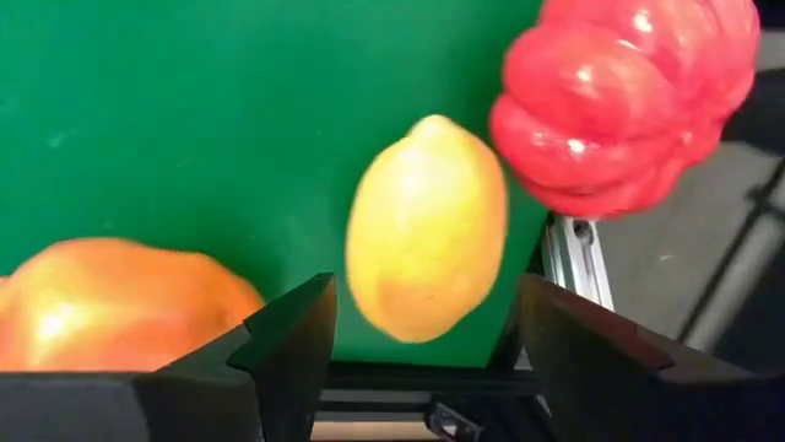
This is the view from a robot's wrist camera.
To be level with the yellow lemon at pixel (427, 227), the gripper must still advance 2 cm.
